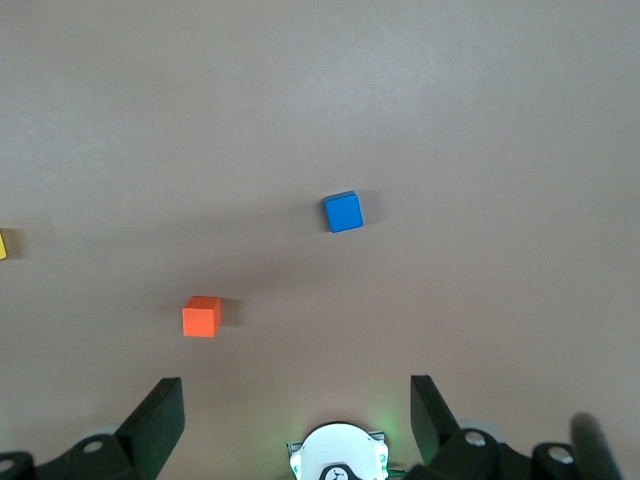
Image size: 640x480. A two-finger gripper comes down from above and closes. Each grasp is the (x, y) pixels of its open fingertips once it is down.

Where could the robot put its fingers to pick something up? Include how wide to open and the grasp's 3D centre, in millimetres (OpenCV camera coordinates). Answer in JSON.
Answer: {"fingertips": [[191, 296], [219, 329]], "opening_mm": 74, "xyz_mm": [-195, 119, 645]}

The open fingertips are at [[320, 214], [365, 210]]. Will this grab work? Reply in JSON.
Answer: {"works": true}

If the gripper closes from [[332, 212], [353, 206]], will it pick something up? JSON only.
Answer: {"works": false, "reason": "too_narrow"}

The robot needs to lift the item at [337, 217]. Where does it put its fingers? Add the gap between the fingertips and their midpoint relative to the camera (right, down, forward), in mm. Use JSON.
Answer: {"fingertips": [[321, 215], [365, 205]], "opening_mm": 70, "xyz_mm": [32, -48, 603]}

